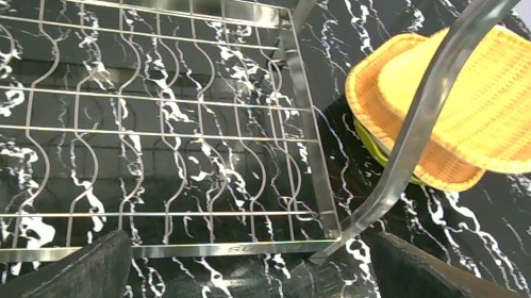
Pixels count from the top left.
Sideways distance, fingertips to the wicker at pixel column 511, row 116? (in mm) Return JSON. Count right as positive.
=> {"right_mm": 264}
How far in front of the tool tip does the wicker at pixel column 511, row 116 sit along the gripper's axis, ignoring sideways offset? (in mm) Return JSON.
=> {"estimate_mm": 258}
